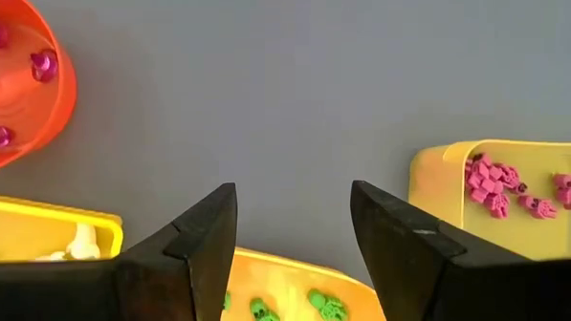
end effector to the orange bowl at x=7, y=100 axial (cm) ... 11.8
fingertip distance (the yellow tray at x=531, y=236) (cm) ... 29.9
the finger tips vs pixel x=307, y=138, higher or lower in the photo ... lower
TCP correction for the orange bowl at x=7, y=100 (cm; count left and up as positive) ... +19.1, +1.1
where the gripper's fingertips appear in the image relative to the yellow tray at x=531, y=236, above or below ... above
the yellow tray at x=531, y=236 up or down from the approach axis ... down
